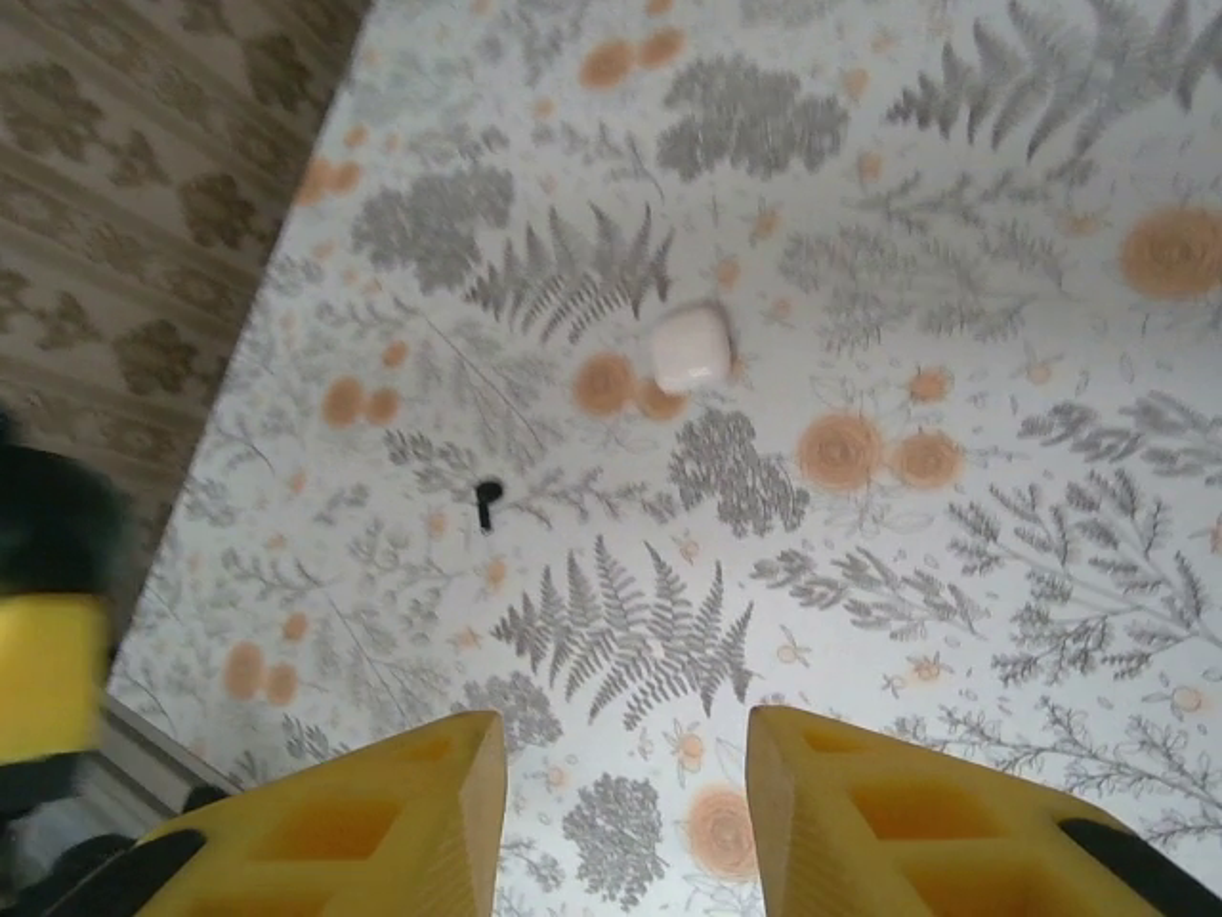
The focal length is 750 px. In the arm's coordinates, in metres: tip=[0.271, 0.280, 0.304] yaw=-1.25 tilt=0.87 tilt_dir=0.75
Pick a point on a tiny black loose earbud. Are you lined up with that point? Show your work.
Tiny black loose earbud: pixel (487, 501)
Going straight down, the gripper lands at: (905, 716)
Offset right in the image ≈ -0.226 m
Offset up in the image ≈ 0.131 m
Image right, in the arm's axes = (cos(yaw), sin(yaw)) = (cos(-1.25), sin(-1.25)) = (0.315, -0.949)
Image up, in the arm's axes = (-sin(yaw), cos(yaw)) = (0.949, 0.315)
Move = offset right × image right + offset up × image up = -0.226 × (0.315, -0.949) + 0.131 × (0.949, 0.315) = (0.053, 0.256) m
Target = tip + move = (0.271, 0.280) + (0.053, 0.256) = (0.324, 0.536) m
Distance to move = √(0.053² + 0.256²) = 0.261 m
Lined up (within 0.02 m)? 0.261 ≥ 0.02, so no
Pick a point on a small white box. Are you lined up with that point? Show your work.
Small white box: pixel (690, 348)
Going straight down, the gripper lands at: (905, 716)
Offset right in the image ≈ -0.082 m
Offset up in the image ≈ 0.193 m
Image right, in the arm's axes = (cos(yaw), sin(yaw)) = (cos(-1.25), sin(-1.25)) = (0.315, -0.949)
Image up, in the arm's axes = (-sin(yaw), cos(yaw)) = (0.949, 0.315)
Move = offset right × image right + offset up × image up = -0.082 × (0.315, -0.949) + 0.193 × (0.949, 0.315) = (0.157, 0.139) m
Target = tip + move = (0.271, 0.280) + (0.157, 0.139) = (0.428, 0.419) m
Distance to move = √(0.157² + 0.139²) = 0.210 m
Lined up (within 0.02 m)? 0.210 ≥ 0.02, so no
